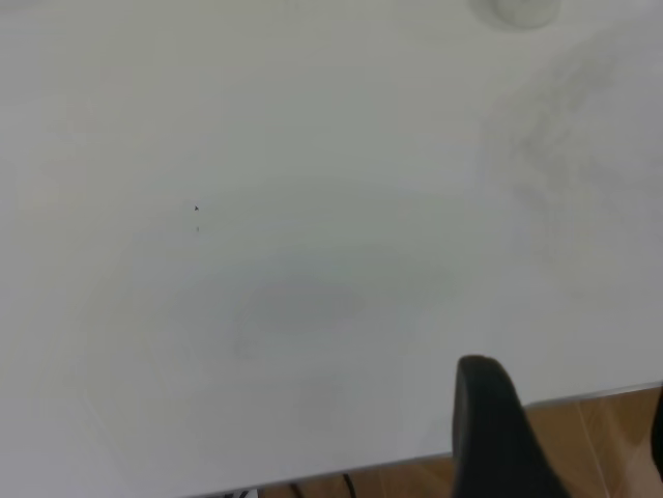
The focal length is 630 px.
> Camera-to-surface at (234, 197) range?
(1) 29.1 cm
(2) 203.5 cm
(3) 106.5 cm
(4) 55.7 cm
4
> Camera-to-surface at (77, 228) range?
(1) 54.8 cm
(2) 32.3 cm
1
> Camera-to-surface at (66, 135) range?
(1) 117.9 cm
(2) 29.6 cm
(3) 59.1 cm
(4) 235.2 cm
3
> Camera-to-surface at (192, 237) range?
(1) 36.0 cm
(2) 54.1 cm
2
